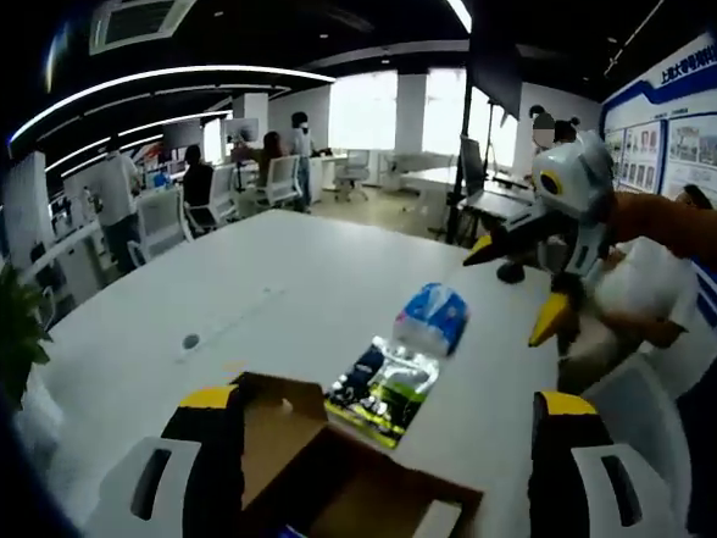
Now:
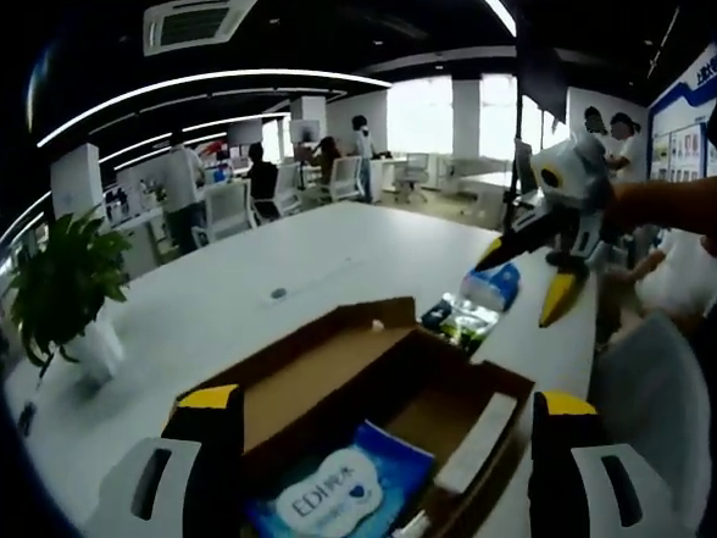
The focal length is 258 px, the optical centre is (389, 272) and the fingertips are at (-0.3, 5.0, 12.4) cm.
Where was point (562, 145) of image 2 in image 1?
[564, 152]
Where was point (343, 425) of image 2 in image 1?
[264, 531]
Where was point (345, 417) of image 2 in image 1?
[264, 526]
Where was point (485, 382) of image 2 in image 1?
[422, 487]
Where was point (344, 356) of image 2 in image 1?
[255, 445]
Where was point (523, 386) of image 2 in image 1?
[467, 494]
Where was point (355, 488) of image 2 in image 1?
out of view
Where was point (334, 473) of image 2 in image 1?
out of view
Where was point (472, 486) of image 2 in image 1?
out of view
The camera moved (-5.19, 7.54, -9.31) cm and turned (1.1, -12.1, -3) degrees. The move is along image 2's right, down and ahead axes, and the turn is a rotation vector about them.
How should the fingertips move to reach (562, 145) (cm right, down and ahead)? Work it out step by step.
Match in image 1: (564, 152)
Lens distortion: too large to triangulate
Estimated depth ≈ 19.1 cm
Right of the camera ≈ 17.3 cm
Down from the camera ≈ -12.7 cm
From the fingertips = (right, down, depth) - fingertips = (17.3, -12.7, 19.1) - (-0.3, 5.0, 12.4) = (17.6, -17.7, 6.7) cm
Between the fingers? no
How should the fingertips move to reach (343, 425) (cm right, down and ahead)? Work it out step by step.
Match in image 1: (264, 531)
Lens distortion: too large to triangulate
Estimated depth ≈ 23.8 cm
Right of the camera ≈ -4.9 cm
Down from the camera ≈ 16.3 cm
From the fingertips = (right, down, depth) - fingertips = (-4.9, 16.3, 23.8) - (-0.3, 5.0, 12.4) = (-4.6, 11.3, 11.4) cm
Between the fingers? no
